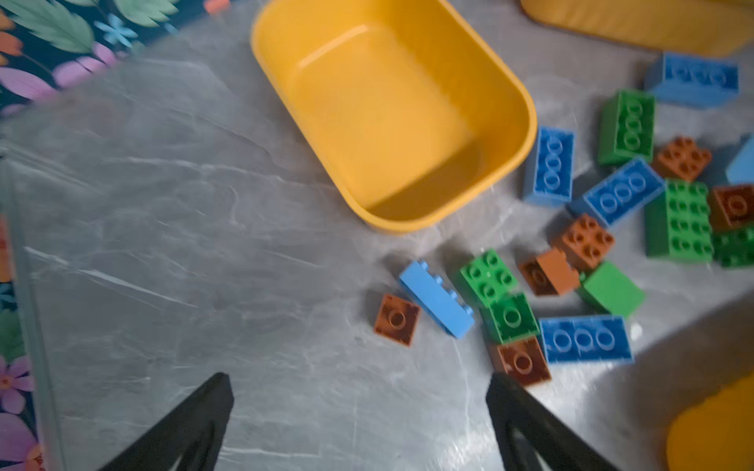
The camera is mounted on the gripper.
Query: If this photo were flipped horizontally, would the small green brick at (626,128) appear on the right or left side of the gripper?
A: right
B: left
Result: B
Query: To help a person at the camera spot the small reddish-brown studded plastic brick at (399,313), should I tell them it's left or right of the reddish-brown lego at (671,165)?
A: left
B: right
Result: A
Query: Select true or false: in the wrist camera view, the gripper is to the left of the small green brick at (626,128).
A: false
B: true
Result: B
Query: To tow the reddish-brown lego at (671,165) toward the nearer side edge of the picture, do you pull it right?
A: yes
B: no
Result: A
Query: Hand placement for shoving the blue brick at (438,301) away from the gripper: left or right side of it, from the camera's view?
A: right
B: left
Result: B
